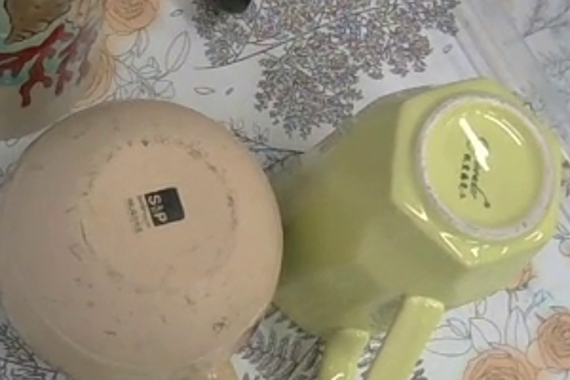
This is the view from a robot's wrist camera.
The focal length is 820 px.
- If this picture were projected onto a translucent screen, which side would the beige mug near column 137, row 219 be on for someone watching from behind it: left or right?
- right
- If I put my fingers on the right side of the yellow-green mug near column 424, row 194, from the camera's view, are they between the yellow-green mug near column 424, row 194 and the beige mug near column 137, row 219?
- no
